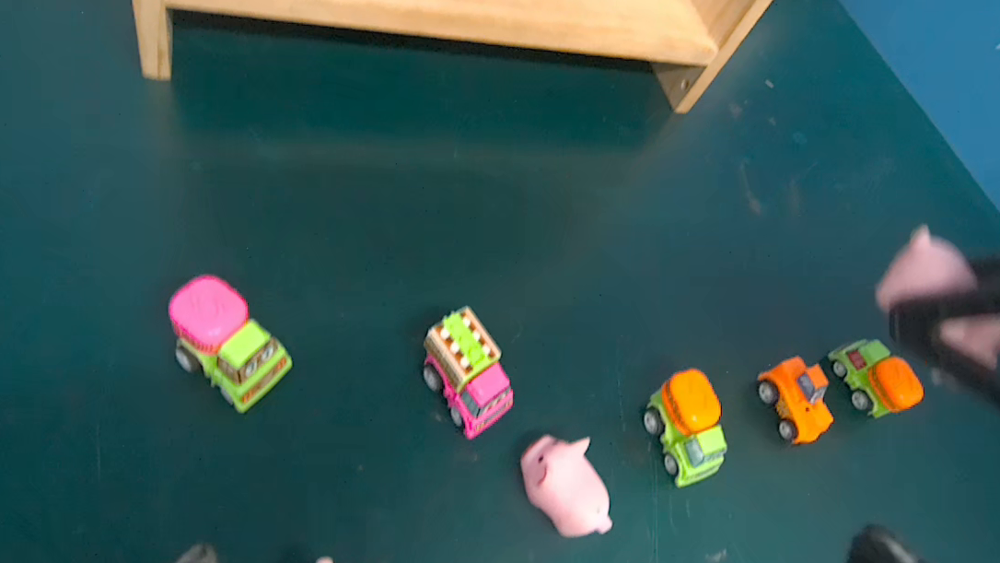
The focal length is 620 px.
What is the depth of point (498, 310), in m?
0.353
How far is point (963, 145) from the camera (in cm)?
71.4
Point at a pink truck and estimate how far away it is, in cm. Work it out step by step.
Location: (459, 371)
Endpoints: (433, 325), (499, 418)
Span in pixels = √((499 - 433)² + (418 - 325)²) = 114 px
Real span ≈ 5.3 cm
Distance = focal length · real span / span in pixels = 620 · 5.3 / 114 = 28.8 cm
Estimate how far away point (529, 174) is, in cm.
41.7
